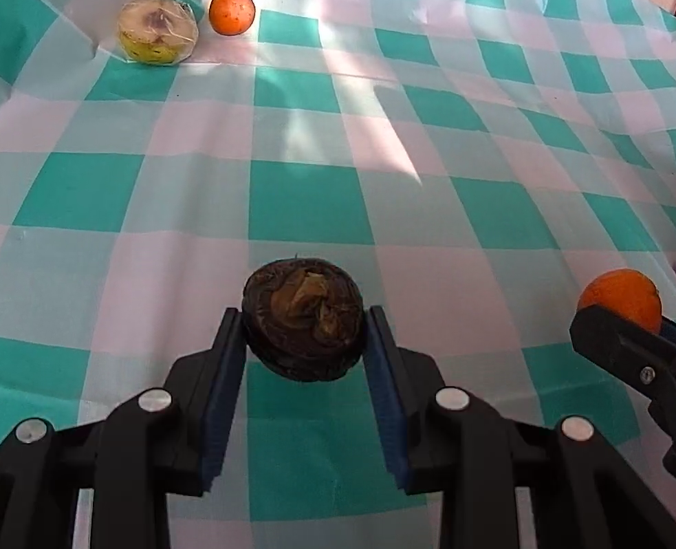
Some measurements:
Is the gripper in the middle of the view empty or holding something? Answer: It is holding a round, dark brown object between its fingers.
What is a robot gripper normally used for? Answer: Grasping and moving objects
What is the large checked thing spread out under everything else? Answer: It is a tablecloth or similar checked sheet.
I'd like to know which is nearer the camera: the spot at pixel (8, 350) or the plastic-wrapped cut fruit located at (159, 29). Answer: spot at pixel (8, 350)
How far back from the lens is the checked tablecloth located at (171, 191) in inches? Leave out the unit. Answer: 7.2
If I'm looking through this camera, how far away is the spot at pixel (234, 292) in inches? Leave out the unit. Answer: 6.2
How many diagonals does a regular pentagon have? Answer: Five
